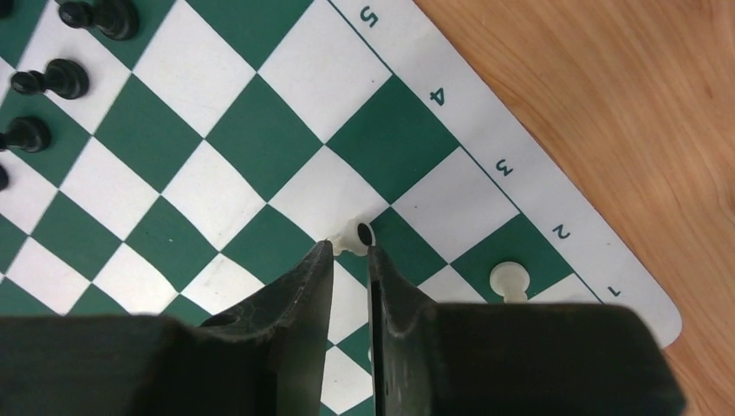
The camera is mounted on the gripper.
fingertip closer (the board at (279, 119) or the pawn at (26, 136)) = board
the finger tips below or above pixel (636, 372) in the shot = above
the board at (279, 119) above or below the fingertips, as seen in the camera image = above
